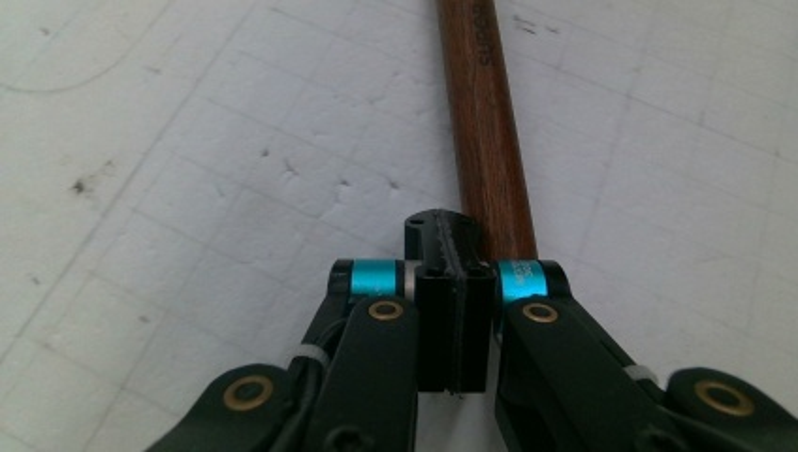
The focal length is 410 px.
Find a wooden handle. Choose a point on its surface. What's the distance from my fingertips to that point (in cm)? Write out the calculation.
Where the fingertips would meet: at (434, 253), depth ≈ 11.4 cm
Wooden handle: at (494, 202), depth ≈ 9.2 cm
Forward = object depth - fingertip depth = 9.2 - 11.4 = -2.2 cm
Right of the fingertips ≈ 1.2 cm
Down from the fingertips ≈ -1.3 cm
Straight-line distance = √(forward² + right² + down²) = √((-2.2)² + 1.2² + (-1.3)²) = 2.8 cm
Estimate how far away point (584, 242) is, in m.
0.116
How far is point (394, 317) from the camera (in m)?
0.069
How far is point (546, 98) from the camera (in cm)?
12.9
